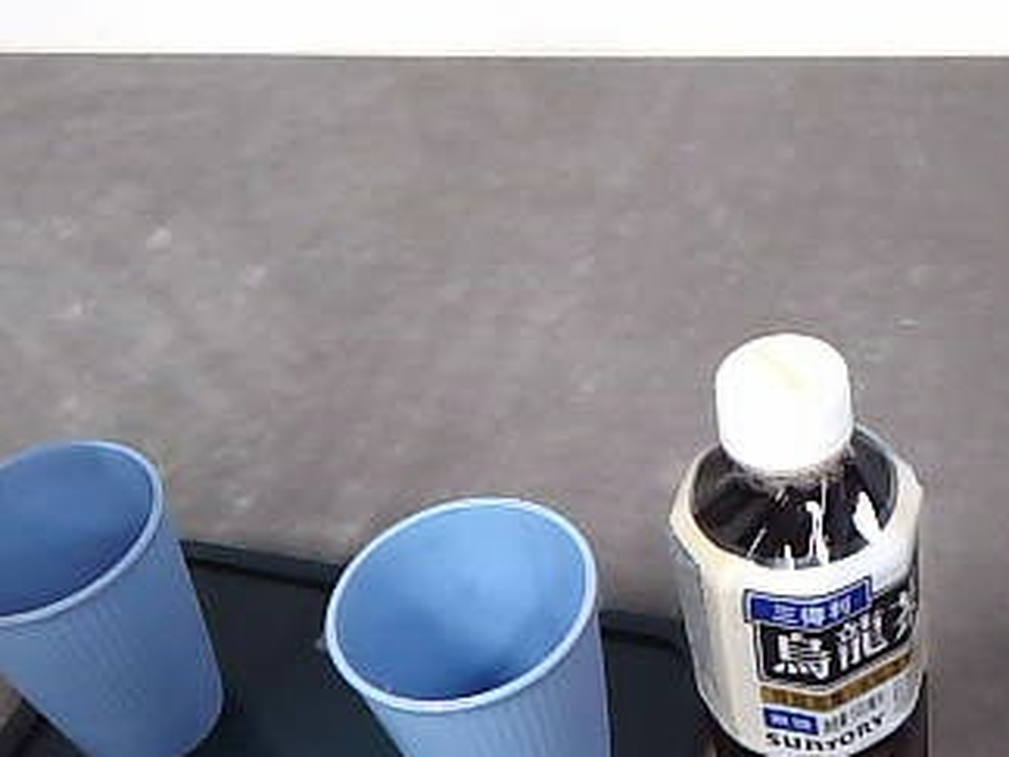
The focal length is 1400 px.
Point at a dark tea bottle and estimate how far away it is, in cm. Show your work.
Location: (798, 512)
Endpoints: (690, 638), (917, 630)
Size in the image = sqrt((917 - 690)^2 + (638 - 630)^2) = 227 px
True size ≈ 5.7 cm
Distance from the camera = focal length * true size / size in the image = 1400 * 5.7 / 227 = 35.2 cm
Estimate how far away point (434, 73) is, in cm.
86.6
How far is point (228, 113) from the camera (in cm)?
87.1
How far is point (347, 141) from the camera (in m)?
0.826
